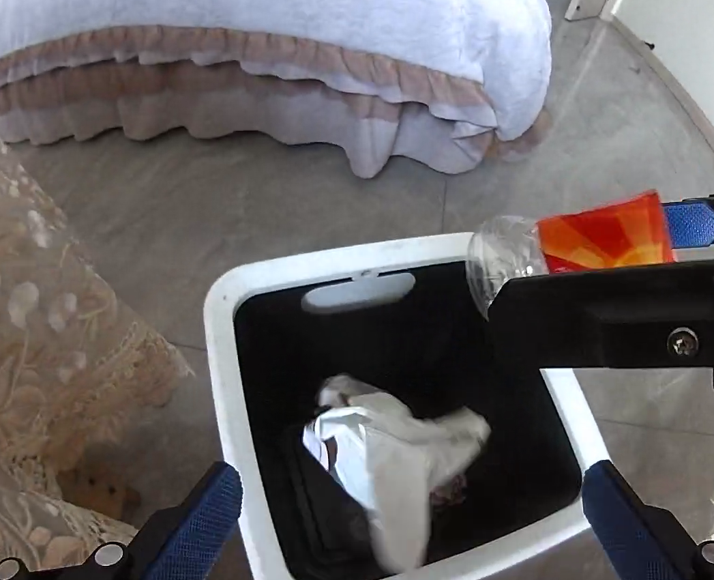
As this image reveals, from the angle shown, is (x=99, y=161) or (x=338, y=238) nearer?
(x=338, y=238)

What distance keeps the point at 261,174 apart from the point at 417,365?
483mm

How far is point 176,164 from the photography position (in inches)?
29.01

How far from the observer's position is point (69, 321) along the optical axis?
0.702ft

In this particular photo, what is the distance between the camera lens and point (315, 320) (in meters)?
0.300

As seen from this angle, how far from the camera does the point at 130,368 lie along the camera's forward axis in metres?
0.282

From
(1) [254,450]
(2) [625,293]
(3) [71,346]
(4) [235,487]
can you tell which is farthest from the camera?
(3) [71,346]

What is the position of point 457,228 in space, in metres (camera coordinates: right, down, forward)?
(0.165, -0.105, 0.689)

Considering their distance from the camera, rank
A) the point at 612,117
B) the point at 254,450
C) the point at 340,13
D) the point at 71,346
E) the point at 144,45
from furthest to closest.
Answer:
the point at 612,117
the point at 144,45
the point at 340,13
the point at 71,346
the point at 254,450

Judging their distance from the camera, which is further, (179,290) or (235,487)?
(179,290)

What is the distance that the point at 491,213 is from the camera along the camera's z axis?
72.1cm

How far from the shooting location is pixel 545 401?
0.230 metres

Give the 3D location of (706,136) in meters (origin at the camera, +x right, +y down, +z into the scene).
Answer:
(1.470, -0.760, 1.277)

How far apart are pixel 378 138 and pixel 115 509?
0.609m

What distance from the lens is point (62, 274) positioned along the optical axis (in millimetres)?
205

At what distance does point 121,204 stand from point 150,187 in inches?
2.43

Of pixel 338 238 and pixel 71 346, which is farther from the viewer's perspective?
pixel 338 238

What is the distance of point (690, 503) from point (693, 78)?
202.8 cm

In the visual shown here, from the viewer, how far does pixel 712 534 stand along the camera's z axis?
416 mm

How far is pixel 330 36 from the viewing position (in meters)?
0.509

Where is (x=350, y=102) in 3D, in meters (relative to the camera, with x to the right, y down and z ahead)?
(-0.017, -0.282, 0.586)

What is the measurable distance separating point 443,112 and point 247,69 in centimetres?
30.4

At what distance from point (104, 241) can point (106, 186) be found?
15.4 cm
